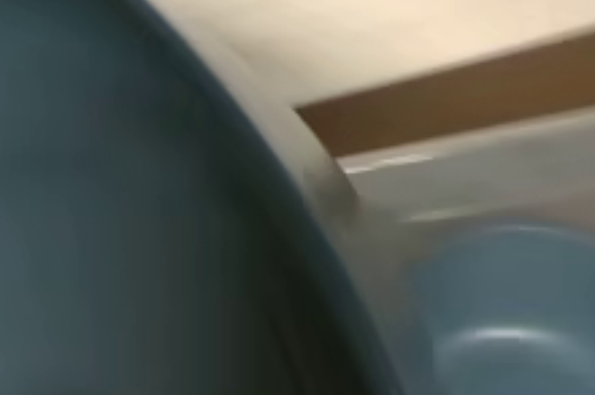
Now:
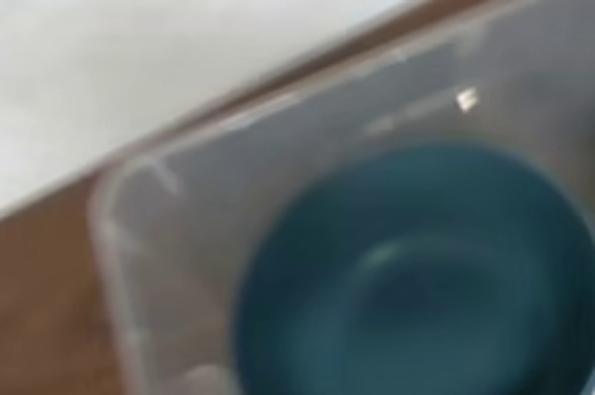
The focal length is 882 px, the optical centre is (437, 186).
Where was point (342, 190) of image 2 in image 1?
[428, 276]
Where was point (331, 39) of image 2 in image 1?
[398, 82]
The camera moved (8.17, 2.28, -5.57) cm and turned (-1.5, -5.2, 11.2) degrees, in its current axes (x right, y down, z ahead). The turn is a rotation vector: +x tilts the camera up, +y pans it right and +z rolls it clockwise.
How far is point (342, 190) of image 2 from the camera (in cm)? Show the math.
In image 1: (428, 276)
Lens distortion: small
With the camera's turn undone = (428, 276) rotated by (1.5, 5.2, -11.2) degrees = (523, 245)
Parallax in x = 523 − 342 = 181 px
Pixels from centre = 523 − 437 = 86 px
Depth = (focal length × move right − pixels from centre × move ahead) / parallax = (882 × 8.17 − 86 × (-5.57)) / 181 = (7205.94 − (-479.02)) / 181 = 7684.96 / 181 = 42.5 cm
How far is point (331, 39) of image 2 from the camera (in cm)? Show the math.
In image 1: (398, 82)
Lens distortion: small
With the camera's turn undone = (398, 82) rotated by (1.5, 5.2, -11.2) degrees = (456, 61)
Parallax in x = 456 − 331 = 125 px
Pixels from centre = 456 − 437 = 19 px
Depth = (focal length × move right − pixels from centre × move ahead) / parallax = (882 × 8.17 − 19 × (-5.57)) / 125 = (7205.94 − (-105.83)) / 125 = 7311.77 / 125 = 58.5 cm
